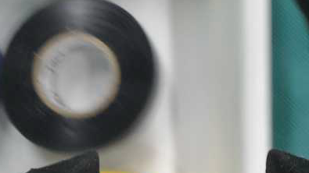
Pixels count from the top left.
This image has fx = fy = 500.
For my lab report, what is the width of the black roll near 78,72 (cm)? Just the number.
6.3

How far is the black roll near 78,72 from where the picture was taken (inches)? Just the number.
9.1

